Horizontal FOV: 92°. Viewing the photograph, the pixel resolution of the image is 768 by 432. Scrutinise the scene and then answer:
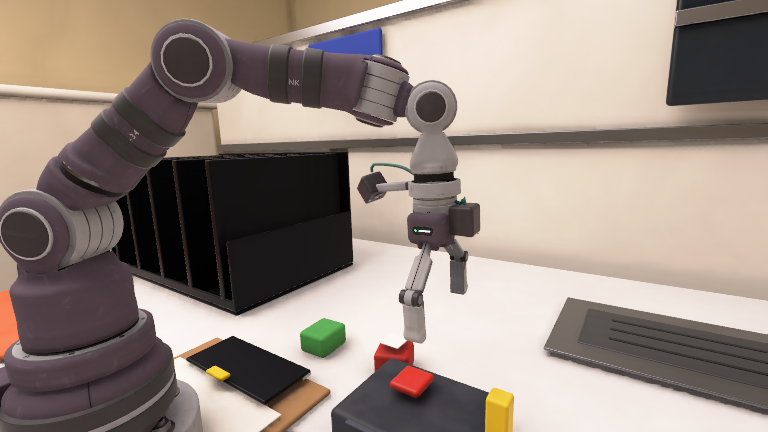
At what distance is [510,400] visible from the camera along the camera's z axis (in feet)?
1.041

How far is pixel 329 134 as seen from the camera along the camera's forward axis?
138.5 centimetres

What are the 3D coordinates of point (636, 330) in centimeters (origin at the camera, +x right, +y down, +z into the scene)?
(40.6, 18.4, 59.9)

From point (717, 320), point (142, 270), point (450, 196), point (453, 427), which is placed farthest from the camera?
point (142, 270)

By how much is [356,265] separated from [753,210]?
0.884 meters

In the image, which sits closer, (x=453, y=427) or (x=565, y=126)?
(x=453, y=427)

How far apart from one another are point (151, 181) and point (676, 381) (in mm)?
996

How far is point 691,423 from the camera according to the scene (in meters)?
0.421

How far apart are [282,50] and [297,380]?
400 millimetres

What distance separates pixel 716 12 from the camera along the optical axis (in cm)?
69.4

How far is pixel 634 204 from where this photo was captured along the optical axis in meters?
0.885

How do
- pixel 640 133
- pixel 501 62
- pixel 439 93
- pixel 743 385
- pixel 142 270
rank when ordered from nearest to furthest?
pixel 439 93, pixel 743 385, pixel 640 133, pixel 142 270, pixel 501 62

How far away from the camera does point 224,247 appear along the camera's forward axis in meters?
0.719

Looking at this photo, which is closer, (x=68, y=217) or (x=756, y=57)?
(x=68, y=217)

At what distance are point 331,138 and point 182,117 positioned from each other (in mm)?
1097

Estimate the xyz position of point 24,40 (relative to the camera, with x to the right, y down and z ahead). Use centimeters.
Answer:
(-146.7, -71.6, 151.9)

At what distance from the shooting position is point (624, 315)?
651 millimetres

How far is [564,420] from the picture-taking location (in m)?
0.431

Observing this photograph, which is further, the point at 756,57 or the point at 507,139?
the point at 507,139

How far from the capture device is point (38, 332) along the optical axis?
305 millimetres

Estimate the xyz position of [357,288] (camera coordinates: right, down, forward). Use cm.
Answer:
(-6.0, 16.5, 84.5)

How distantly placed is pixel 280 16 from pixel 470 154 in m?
2.105

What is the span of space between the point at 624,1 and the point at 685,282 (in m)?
0.651
